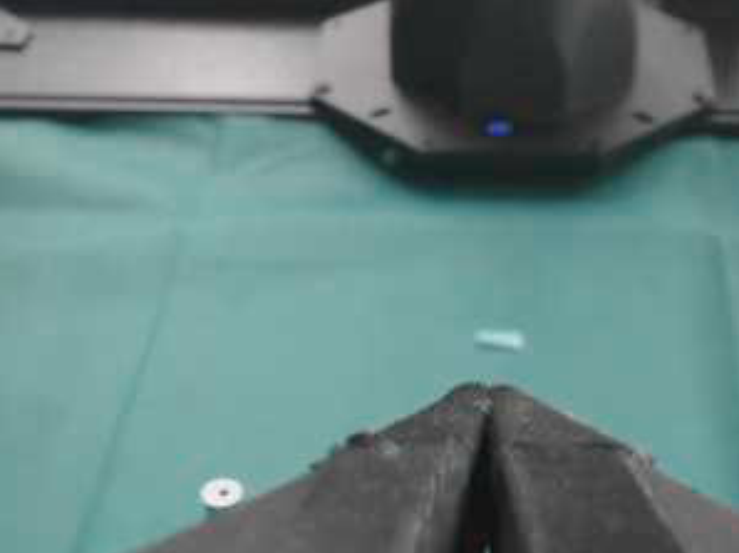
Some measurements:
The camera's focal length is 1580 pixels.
Where in the image do you see the green cloth, and how far from the camera (in mm)? Answer: <1, 323>, 628 mm
